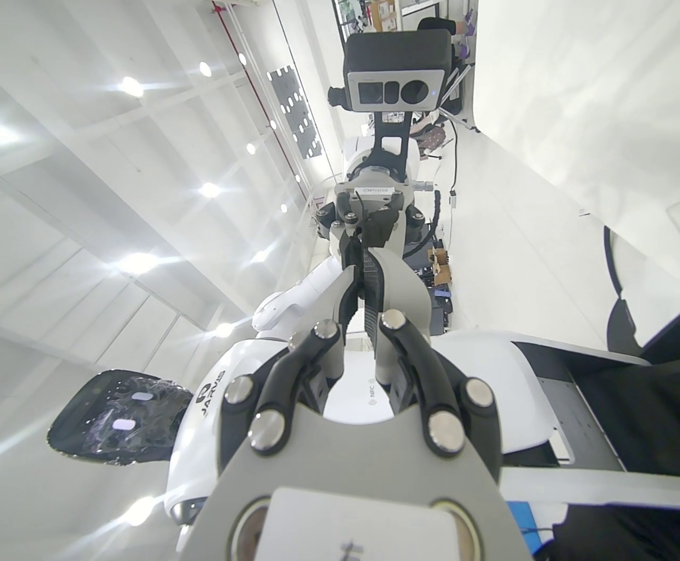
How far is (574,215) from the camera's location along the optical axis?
4.011 ft

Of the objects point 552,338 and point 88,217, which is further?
point 88,217

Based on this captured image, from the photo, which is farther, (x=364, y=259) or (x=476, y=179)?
(x=476, y=179)

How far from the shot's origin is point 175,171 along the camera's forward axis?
15.043 feet

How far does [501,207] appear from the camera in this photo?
2055 mm

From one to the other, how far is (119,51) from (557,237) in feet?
21.76

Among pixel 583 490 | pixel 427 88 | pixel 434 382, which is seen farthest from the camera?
pixel 583 490

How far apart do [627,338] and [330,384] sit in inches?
34.46

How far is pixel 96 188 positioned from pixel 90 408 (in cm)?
503.4

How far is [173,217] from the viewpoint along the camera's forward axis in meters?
4.47

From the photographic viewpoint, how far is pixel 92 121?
3614 mm

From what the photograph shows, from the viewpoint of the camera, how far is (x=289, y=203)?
720.6 centimetres

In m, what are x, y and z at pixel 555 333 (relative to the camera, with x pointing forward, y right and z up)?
(1.547, 1.274, -0.465)

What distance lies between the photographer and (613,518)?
545 millimetres

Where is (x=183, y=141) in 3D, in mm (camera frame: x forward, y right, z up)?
(4654, -3494, 2385)

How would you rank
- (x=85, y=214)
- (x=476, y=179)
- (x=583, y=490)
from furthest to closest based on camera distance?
(x=85, y=214)
(x=476, y=179)
(x=583, y=490)

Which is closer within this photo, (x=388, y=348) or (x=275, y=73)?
(x=388, y=348)

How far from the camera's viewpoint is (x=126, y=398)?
49.7 cm

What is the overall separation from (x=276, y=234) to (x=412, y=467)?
23.051ft

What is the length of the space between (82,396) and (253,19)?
802.3 centimetres

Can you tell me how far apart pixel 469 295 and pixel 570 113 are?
144.41 inches

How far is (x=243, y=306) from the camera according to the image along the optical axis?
5421 mm

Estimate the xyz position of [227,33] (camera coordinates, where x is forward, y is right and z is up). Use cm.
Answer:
(569.4, -319.9, 551.2)
